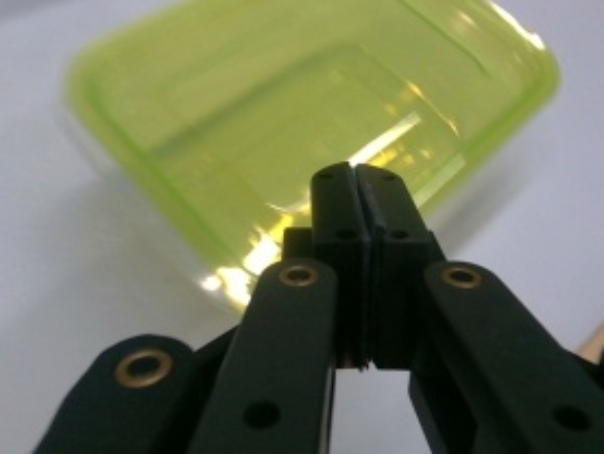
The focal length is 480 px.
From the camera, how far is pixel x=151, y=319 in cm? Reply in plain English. About 16.4 centimetres.
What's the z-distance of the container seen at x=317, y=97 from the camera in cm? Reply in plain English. Around 21.6 centimetres.
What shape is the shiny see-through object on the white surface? Rectangular with rounded corners
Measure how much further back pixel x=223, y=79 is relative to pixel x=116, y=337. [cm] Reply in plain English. Pixel x=223, y=79 is 5.3 centimetres farther back.
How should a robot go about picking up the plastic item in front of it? Open the jaws first, then grip it gently by an edge so the thin plastic doesn't bend or slip.
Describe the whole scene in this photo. A black gripper with its jaws closed reaches in from the bottom of the view. Beyond it, a translucent yellow-green plastic container sits on a plain white surface, with bright light glinting off it.
